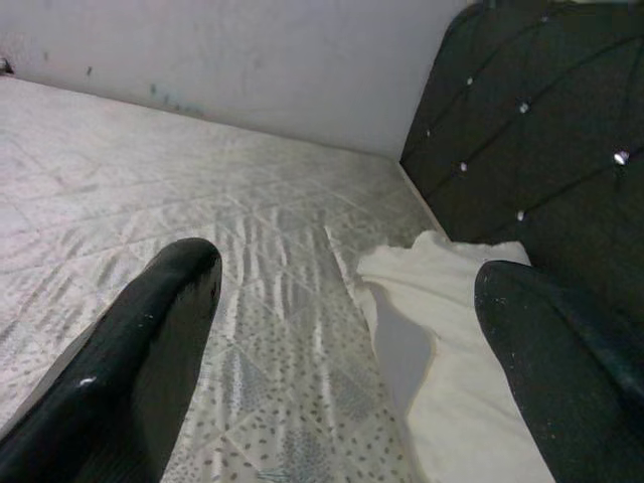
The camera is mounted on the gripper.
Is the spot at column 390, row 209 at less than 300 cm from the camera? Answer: Yes
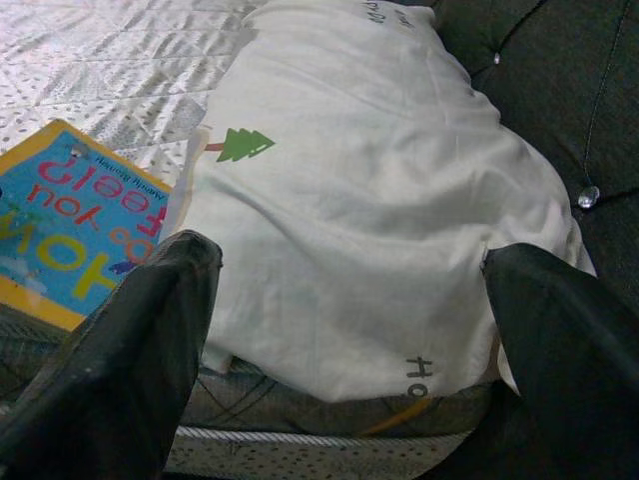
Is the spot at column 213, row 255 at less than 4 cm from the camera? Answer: No
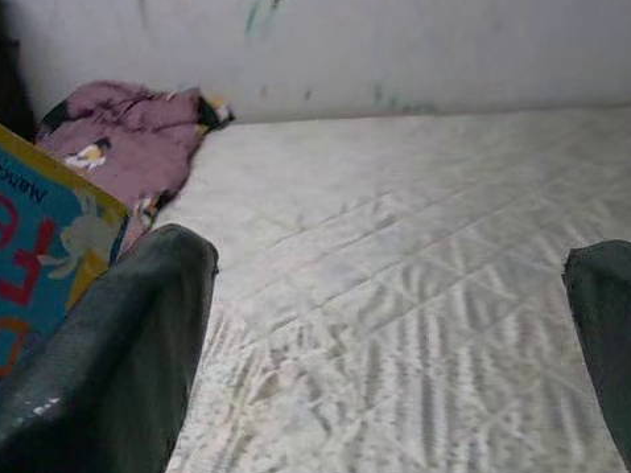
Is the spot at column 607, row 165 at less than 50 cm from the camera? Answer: No
